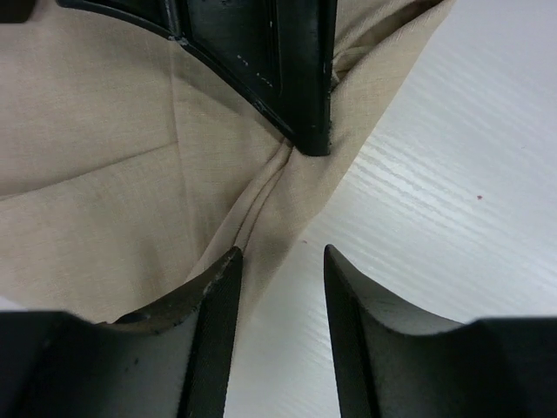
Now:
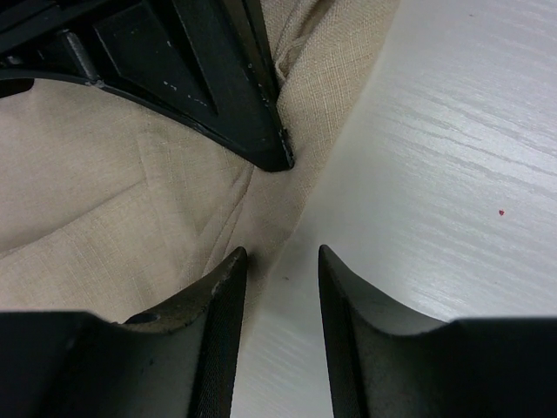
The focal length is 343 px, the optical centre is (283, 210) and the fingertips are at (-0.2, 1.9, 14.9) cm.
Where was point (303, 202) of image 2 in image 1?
[335, 185]
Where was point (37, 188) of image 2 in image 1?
[29, 136]
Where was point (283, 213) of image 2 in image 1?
[318, 193]
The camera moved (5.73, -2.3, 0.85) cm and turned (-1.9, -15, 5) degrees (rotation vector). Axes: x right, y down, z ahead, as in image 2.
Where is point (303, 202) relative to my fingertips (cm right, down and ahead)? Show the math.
In image 1: (335, 185)
Lens distortion: small
Corrected for the turn = (335, 185) rotated by (1.9, 15, -5) degrees = (430, 162)
Parallax in x = 430 - 303 = 127 px
Pixels from centre = 430 - 283 = 147 px
Depth = (focal length * move right - pixels from centre * move ahead) / parallax = (343 * 5.73 - 147 * 0.85) / 127 = (1965.39 - 124.95) / 127 = 1840.44 / 127 = 14.5 cm
Right of the camera = (x - centre x) * depth / focal length = (303 - 283) * 14.5 / 343 = 0.8 cm
Down from the camera = (y - centre y) * depth / focal length = (202 - 210) * 14.5 / 343 = -0.3 cm
From the fingertips = (right, down, depth) - fingertips = (0.8, -0.3, 14.5) - (-0.2, 1.9, 14.9) = (1.0, -2.2, -0.4) cm
Would closing now pinch that exact spot? maybe
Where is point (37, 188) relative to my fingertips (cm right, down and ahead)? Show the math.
In image 1: (29, 136)
Lens distortion: small
Corrected for the turn = (29, 136) rotated by (1.9, 15, -5) degrees = (142, 151)
Parallax in x = 142 - 37 = 105 px
Pixels from centre = 142 - 283 = -141 px
Depth = (focal length * move right - pixels from centre * move ahead) / parallax = (343 * 5.73 - (-141) * 0.85) / 105 = (1965.39 - (-119.85)) / 105 = 2085.24 / 105 = 19.9 cm
Right of the camera ~ -14.5 cm
Down from the camera ~ -1.3 cm
From the fingertips = (right, down, depth) - fingertips = (-14.5, -1.3, 19.9) - (-0.2, 1.9, 14.9) = (-14.3, -3.2, 5.0) cm
Would closing now pinch that exact spot? no
